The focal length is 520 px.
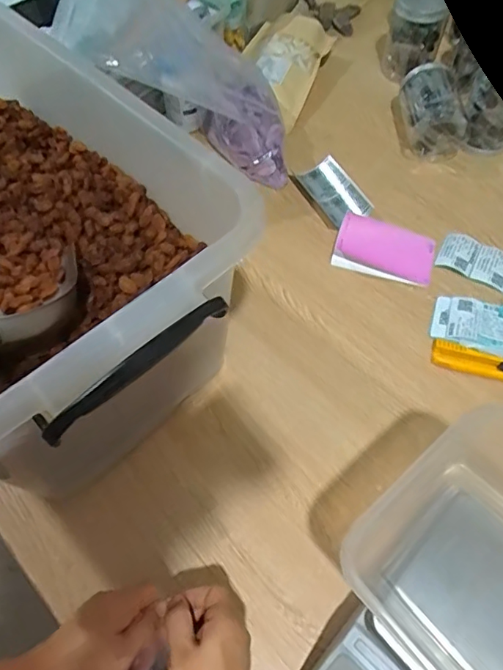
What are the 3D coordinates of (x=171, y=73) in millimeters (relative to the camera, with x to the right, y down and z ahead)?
(-99, -326, 645)

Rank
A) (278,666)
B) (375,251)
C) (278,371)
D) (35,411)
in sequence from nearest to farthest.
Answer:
(35,411)
(278,666)
(278,371)
(375,251)

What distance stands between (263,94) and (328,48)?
20.0cm

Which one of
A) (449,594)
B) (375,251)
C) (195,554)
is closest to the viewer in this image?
(449,594)

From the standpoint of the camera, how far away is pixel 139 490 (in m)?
0.546

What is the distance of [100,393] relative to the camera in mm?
325

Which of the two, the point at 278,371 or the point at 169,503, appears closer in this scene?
the point at 169,503

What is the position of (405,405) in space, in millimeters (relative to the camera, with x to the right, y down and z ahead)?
(172, 78, 578)

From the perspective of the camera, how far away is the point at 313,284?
664 millimetres

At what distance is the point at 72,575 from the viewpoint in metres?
0.518

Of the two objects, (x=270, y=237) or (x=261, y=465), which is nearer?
(x=261, y=465)

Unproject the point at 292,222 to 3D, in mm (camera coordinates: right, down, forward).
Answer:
(56, -155, 712)

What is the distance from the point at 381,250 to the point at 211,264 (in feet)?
1.194

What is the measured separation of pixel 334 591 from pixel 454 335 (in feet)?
1.037

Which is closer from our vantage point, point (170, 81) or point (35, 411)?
point (35, 411)

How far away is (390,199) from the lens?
0.722 meters

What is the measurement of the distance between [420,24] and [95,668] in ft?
2.886

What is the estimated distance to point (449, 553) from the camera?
439 mm

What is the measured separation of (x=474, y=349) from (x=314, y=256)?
228 millimetres

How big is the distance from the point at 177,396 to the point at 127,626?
22.4 cm

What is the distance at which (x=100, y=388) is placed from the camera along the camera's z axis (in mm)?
324

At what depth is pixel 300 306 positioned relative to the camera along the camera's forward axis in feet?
2.129

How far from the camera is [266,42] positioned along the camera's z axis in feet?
2.769
